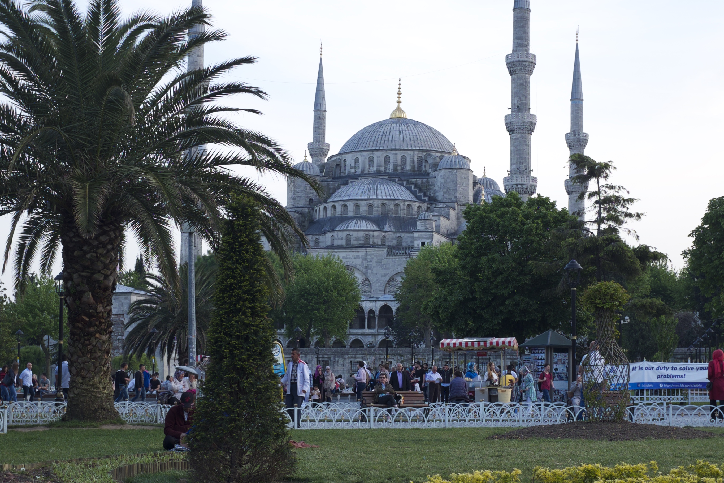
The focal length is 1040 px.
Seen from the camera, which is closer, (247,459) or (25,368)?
(247,459)

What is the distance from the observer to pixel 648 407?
1727cm

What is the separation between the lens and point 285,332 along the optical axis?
66.2 metres

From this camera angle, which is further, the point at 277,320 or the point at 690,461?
the point at 277,320

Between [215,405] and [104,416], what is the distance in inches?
317

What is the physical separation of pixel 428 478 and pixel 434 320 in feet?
116

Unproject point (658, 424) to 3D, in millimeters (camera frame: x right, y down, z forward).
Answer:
(4591, 2835, 15973)

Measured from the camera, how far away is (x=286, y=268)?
53.9 feet

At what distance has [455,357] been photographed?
36438 millimetres

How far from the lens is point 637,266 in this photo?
3368cm

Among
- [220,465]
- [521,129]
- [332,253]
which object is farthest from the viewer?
[332,253]

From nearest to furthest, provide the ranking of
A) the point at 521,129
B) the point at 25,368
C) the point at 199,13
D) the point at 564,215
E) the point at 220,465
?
the point at 220,465 → the point at 199,13 → the point at 25,368 → the point at 564,215 → the point at 521,129

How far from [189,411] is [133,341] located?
25028 millimetres

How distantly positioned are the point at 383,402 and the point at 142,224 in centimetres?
592

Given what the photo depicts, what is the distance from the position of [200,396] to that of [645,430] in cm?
762

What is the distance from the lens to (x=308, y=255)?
73852 millimetres

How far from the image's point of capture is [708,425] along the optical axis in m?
17.0

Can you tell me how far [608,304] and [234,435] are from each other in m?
7.66

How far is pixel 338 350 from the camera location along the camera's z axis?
184 feet

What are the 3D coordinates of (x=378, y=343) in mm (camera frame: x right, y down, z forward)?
(1151, 7234, 73365)

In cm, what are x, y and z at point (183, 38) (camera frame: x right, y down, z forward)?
(-272, -309, 1599)

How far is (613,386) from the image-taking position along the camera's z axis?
15334mm
